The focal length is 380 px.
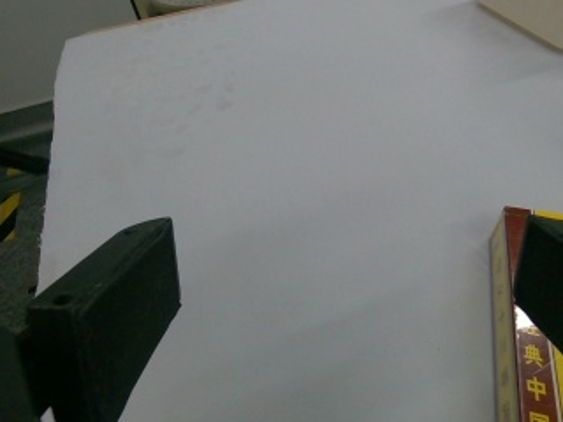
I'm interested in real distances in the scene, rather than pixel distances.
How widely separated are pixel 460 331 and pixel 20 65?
4.861 ft

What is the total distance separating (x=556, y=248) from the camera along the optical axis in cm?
7.5

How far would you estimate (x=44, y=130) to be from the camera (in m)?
1.39

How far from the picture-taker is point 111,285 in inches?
2.69

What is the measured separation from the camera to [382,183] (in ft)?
0.70

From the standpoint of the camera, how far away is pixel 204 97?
29.0cm

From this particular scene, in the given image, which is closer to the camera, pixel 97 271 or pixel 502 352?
pixel 97 271

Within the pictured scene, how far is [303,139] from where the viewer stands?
9.67 inches

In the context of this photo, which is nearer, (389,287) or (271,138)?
(389,287)

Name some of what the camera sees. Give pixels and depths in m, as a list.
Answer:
- box (541,370): 0.119 m

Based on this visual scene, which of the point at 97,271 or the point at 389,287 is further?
the point at 389,287

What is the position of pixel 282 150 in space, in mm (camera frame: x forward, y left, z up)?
(241, -1, 38)

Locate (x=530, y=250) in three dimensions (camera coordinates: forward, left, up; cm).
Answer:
(8.4, -5.7, -0.9)

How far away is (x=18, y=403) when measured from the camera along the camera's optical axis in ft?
0.17

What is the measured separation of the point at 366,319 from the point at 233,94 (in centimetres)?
19.8

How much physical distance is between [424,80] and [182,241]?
20.7 cm

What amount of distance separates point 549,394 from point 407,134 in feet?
0.54

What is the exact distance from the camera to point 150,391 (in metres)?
0.15
